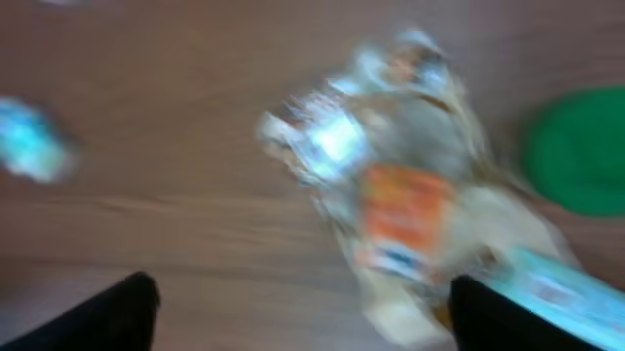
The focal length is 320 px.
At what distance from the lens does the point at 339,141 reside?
235 mm

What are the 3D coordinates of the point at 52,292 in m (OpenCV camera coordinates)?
(-0.324, 0.150, 0.395)

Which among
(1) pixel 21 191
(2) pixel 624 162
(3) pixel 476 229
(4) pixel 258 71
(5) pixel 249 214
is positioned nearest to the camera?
(2) pixel 624 162

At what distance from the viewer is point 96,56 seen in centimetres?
32.8

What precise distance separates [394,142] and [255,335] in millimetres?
238

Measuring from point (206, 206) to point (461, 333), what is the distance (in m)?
0.270

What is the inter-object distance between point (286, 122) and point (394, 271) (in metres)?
0.138

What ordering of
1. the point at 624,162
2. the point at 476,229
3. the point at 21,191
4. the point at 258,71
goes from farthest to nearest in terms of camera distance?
the point at 21,191 > the point at 258,71 > the point at 476,229 > the point at 624,162

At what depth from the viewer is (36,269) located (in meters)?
0.397

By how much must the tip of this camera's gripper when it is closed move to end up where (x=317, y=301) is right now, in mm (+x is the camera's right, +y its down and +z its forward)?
(8, 85, 201)

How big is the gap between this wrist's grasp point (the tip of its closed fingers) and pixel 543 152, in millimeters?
143

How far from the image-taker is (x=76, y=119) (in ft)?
1.135

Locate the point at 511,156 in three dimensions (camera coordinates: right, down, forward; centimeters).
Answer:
(14.9, -1.3, 23.2)

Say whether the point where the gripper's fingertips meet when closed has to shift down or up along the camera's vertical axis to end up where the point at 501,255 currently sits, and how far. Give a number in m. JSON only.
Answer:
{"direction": "down", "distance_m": 0.024}

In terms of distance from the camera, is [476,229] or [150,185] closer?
[476,229]

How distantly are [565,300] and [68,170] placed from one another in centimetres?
48.0

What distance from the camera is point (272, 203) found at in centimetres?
29.5

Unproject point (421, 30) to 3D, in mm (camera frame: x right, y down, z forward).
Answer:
(86, -110, 241)

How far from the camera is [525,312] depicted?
0.223ft

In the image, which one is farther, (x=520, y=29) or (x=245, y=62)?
(x=245, y=62)

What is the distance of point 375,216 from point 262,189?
0.124 m

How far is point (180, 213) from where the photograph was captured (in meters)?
0.325

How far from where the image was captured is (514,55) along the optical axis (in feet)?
0.746

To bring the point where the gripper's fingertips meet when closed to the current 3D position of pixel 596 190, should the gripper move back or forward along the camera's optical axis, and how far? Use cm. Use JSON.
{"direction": "forward", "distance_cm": 6.1}

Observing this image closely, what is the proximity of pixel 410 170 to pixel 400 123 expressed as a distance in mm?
44

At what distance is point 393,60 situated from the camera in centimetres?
22.6

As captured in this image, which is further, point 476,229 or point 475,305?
point 476,229
